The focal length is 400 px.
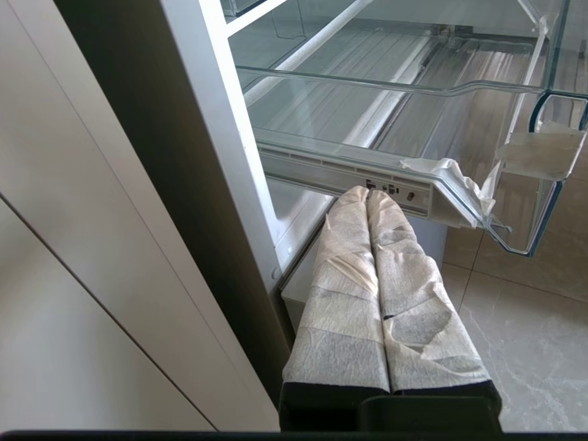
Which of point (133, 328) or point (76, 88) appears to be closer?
point (76, 88)

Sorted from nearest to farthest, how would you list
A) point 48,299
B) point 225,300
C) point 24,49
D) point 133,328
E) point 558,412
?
1. point 24,49
2. point 48,299
3. point 133,328
4. point 225,300
5. point 558,412

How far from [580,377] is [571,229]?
0.542 metres

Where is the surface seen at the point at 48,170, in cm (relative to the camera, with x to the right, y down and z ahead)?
(-11.0, -2.3, 19.2)

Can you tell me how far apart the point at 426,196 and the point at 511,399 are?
0.916m

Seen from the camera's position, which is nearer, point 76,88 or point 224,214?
point 76,88

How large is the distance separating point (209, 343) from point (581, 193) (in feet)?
5.162

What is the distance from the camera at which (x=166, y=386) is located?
0.995ft

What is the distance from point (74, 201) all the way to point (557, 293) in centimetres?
132.5

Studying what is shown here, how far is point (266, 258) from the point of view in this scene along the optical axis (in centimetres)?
34.8

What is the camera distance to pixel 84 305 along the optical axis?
0.742 feet

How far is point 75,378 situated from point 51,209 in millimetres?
100

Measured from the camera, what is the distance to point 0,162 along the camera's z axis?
17.4 centimetres

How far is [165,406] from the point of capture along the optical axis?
0.309 m

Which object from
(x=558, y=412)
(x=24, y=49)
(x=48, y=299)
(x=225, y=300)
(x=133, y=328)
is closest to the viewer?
(x=24, y=49)

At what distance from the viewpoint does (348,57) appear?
1.880 ft

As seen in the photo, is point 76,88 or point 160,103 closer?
point 76,88

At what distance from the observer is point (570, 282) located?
1151 mm

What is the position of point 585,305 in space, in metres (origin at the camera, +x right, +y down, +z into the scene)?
(0.868, 0.252, 1.092)

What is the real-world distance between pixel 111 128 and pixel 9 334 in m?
0.109

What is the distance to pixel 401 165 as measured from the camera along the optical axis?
0.962 feet

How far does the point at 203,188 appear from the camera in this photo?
283 mm

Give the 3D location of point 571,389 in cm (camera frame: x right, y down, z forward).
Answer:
(71.5, 43.8, 94.7)
